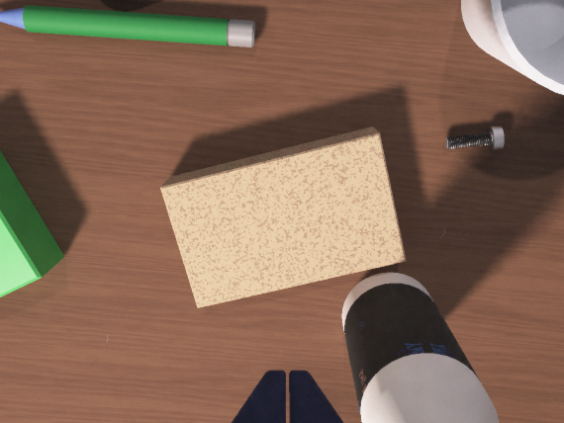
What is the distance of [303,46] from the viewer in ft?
0.919

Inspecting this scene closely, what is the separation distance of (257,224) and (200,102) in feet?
0.214

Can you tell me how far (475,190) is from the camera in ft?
0.971

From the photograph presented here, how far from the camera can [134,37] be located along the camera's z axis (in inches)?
10.67

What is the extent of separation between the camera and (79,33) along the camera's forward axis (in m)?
0.271

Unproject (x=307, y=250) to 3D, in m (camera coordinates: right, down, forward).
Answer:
(0.012, 0.018, 0.279)

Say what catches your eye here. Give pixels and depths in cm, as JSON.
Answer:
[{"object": "bottle", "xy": [418, 391], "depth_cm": 20.5}, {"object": "box", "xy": [285, 217], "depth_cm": 27.5}, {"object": "marker", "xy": [130, 25], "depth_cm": 26.7}, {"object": "cup", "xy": [553, 21], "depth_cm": 27.2}, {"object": "bolt", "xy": [486, 138], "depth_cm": 28.2}]

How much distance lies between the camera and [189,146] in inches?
11.51

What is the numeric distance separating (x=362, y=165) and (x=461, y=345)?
4.66 inches

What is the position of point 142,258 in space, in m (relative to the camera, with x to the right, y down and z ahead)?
(-0.071, 0.024, 0.307)

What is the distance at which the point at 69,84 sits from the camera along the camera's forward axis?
0.286 m

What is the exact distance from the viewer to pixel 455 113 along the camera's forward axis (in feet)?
0.941

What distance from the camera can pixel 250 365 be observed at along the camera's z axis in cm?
32.2

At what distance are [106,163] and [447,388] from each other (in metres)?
0.188
